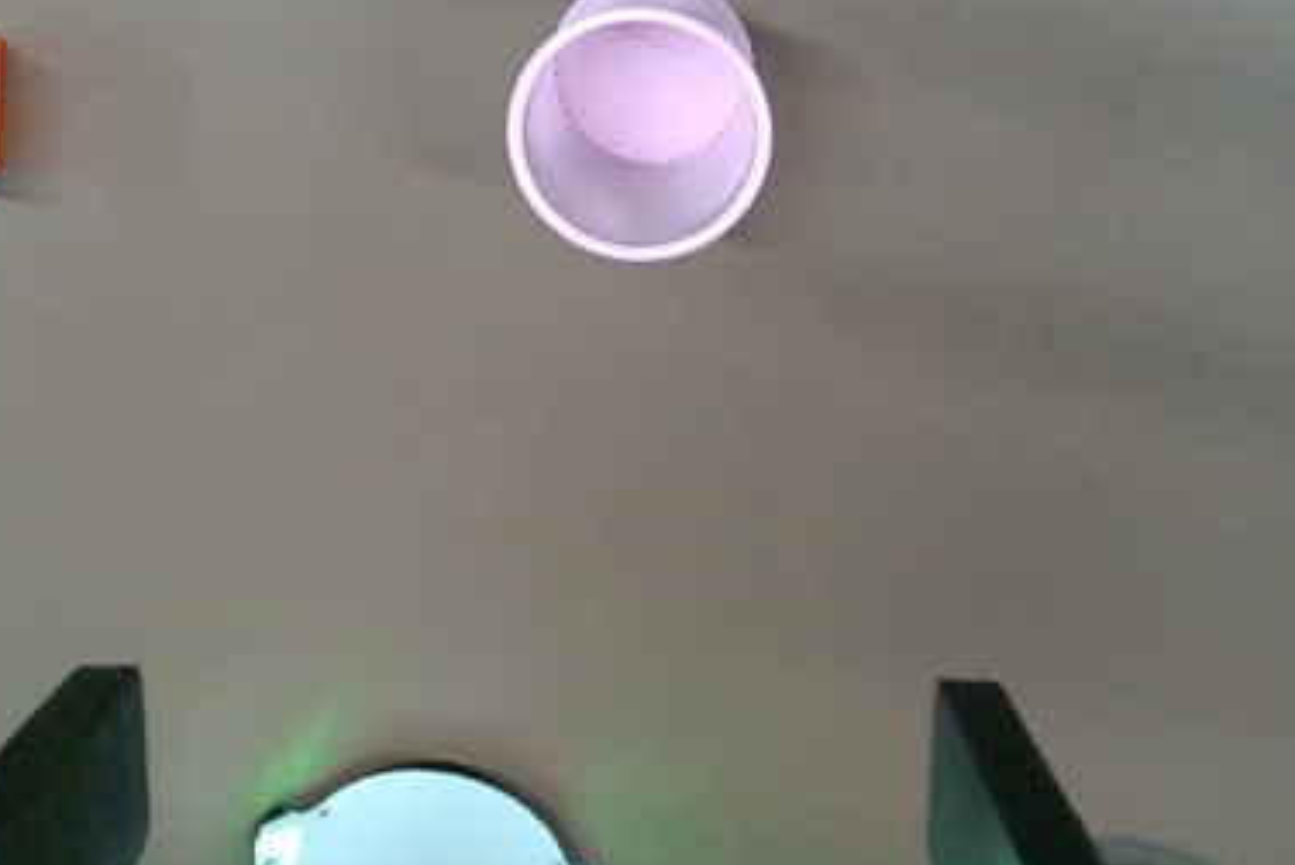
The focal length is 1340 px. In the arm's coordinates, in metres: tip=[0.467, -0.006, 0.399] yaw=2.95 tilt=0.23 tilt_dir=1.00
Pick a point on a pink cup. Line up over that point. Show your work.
Pink cup: at (638, 129)
Spot straight below the gripper: (680, 117)
Gap right in the image ~ -0.016 m
Gap up in the image ~ -0.005 m
Image right, in the arm's axes = (cos(yaw), sin(yaw)) = (cos(2.95), sin(2.95)) = (-0.982, 0.190)
Image up, in the arm's axes = (-sin(yaw), cos(yaw)) = (-0.190, -0.982)
Move = gap right * image right + gap up * image up = -0.016 * (-0.982, 0.190) + (-0.005) * (-0.190, -0.982) = (0.017, 0.002) m
Goal = tip + move = (0.467, -0.006) + (0.017, 0.002) = (0.484, -0.004) m
Length of the move = sqrt(0.017**2 + 0.002**2) = 0.017 m
Lined up before the move (within 0.02 m)? 0.017 < 0.02, so yes
